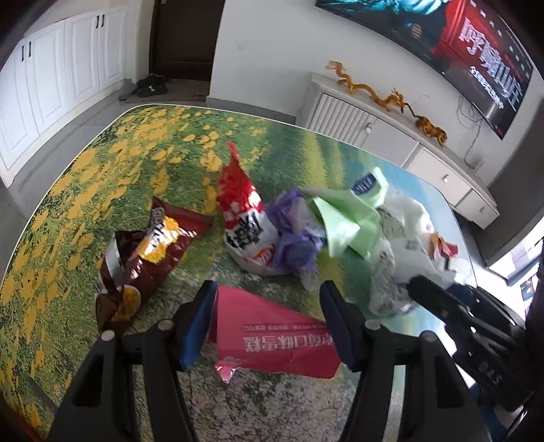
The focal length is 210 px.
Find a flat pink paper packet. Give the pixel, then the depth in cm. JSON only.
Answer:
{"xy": [272, 337], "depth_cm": 9.0}

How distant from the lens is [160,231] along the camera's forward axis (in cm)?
10.5

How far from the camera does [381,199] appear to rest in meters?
0.159

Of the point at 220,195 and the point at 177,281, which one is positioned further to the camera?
the point at 220,195

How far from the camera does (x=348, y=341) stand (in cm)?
7.0

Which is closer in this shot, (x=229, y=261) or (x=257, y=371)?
(x=257, y=371)

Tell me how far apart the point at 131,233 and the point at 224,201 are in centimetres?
6.8

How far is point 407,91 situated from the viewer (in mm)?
814

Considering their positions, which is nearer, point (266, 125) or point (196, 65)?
point (266, 125)

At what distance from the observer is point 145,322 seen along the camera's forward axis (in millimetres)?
103

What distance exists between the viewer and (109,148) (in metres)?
0.180

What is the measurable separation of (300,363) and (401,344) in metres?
0.053

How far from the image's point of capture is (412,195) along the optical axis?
252 millimetres

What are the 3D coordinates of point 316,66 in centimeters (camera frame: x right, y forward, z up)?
(26.0, 86.6, 89.0)

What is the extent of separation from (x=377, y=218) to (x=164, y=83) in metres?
1.947

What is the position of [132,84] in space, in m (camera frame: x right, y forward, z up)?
(-1.278, 1.273, 1.348)

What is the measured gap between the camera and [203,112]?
253 millimetres

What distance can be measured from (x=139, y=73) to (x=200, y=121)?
208.4 centimetres

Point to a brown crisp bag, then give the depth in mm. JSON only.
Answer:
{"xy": [146, 258], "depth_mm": 97}
